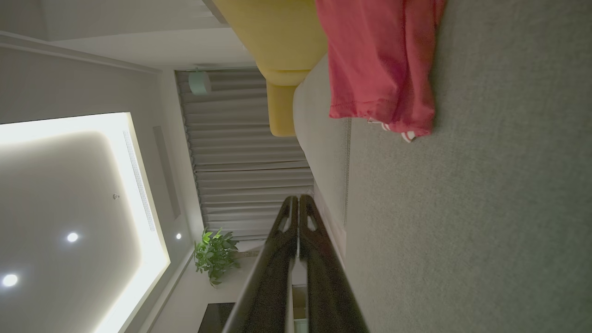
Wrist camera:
Of the two, pixel 124,134 and pixel 381,16, the farther is pixel 124,134.
Between pixel 161,67 and pixel 198,272, the one that comes first in depth is pixel 161,67.
Between pixel 166,316 and pixel 249,77, the one more in the foreground is pixel 166,316.
Along the camera's viewing axis, pixel 281,141 is 12.3ft out.
The distance from pixel 198,272 to pixel 124,134 is 7.2ft.
